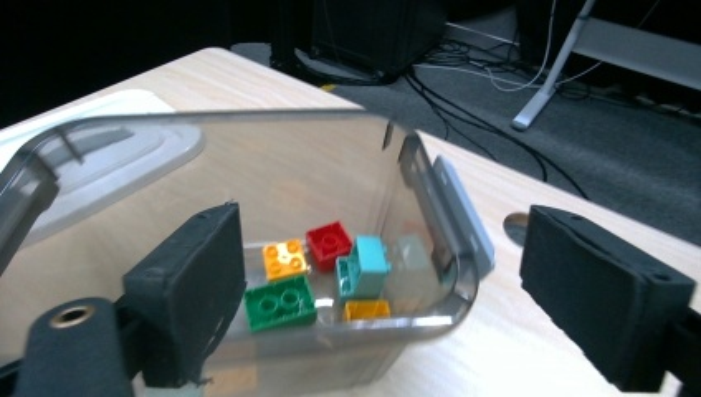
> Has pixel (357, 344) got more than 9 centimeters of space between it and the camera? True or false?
true
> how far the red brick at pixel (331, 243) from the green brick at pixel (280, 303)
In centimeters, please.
Around 6.5 centimeters, point to point.
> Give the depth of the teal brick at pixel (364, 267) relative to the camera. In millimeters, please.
It's 247 millimeters away.
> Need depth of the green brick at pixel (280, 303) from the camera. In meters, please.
Around 0.264 meters.
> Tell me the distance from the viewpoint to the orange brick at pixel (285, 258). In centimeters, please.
About 29.0 centimeters.
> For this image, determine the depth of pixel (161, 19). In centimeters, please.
About 112.5 centimeters.
